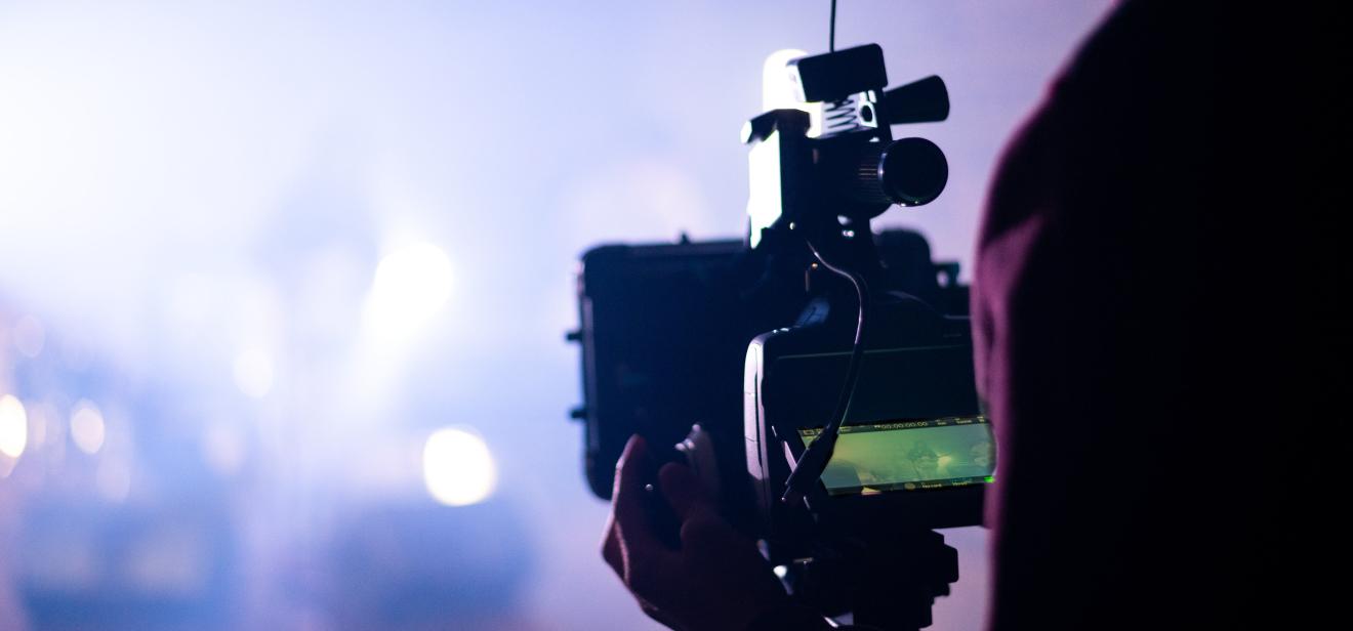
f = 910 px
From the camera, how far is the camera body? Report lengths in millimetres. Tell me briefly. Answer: Roughly 445 mm.
